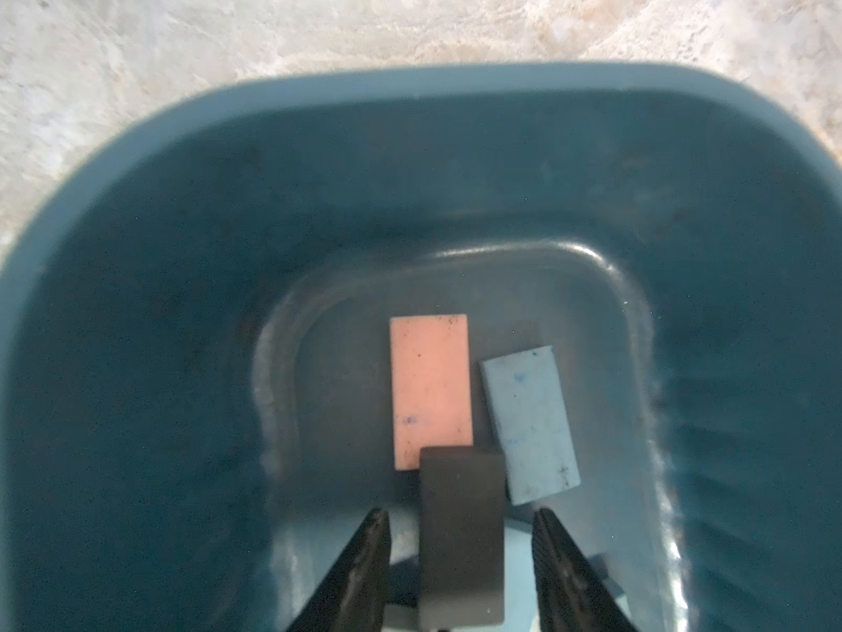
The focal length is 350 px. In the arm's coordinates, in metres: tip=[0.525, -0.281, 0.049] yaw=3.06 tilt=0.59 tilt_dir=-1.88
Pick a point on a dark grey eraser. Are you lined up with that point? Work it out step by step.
Dark grey eraser: pixel (462, 570)
Where the gripper would land: (460, 512)
Error right in the image: about 0.001 m
Error up in the image: about -0.015 m
Image right, in the arm's axes = (cos(yaw), sin(yaw)) = (cos(3.06), sin(3.06)) = (-0.997, 0.082)
Image up, in the arm's axes = (-sin(yaw), cos(yaw)) = (-0.082, -0.997)
Move = error right * image right + error up * image up = 0.001 * (-0.997, 0.082) + (-0.015) * (-0.082, -0.997) = (0.000, 0.015) m
New position = tip + move = (0.525, -0.281) + (0.000, 0.015) = (0.525, -0.266) m
Distance to move = sqrt(0.000^2 + 0.015^2) = 0.015 m
Lined up (within 0.02 m)? 0.015 < 0.02, so yes
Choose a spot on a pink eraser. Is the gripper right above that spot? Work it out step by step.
Pink eraser: pixel (430, 392)
Where the gripper would land: (460, 512)
Error right in the image: about -0.009 m
Error up in the image: about 0.031 m
Image right, in the arm's axes = (cos(yaw), sin(yaw)) = (cos(3.06), sin(3.06)) = (-0.997, 0.082)
Image up, in the arm's axes = (-sin(yaw), cos(yaw)) = (-0.082, -0.997)
Move = error right * image right + error up * image up = -0.009 * (-0.997, 0.082) + 0.031 * (-0.082, -0.997) = (0.006, -0.032) m
New position = tip + move = (0.525, -0.281) + (0.006, -0.032) = (0.531, -0.313) m
Distance to move = sqrt(0.006^2 + (-0.032)^2) = 0.033 m
Lined up (within 0.02 m)? 0.033 >= 0.02, so no
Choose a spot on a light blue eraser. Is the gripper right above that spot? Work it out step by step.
Light blue eraser: pixel (531, 423)
Where the gripper would land: (460, 512)
Error right in the image: about 0.024 m
Error up in the image: about 0.021 m
Image right, in the arm's axes = (cos(yaw), sin(yaw)) = (cos(3.06), sin(3.06)) = (-0.997, 0.082)
Image up, in the arm's axes = (-sin(yaw), cos(yaw)) = (-0.082, -0.997)
Move = error right * image right + error up * image up = 0.024 * (-0.997, 0.082) + 0.021 * (-0.082, -0.997) = (-0.026, -0.019) m
New position = tip + move = (0.525, -0.281) + (-0.026, -0.019) = (0.499, -0.300) m
Distance to move = sqrt((-0.026)^2 + (-0.019)^2) = 0.032 m
Lined up (within 0.02 m)? 0.032 >= 0.02, so no
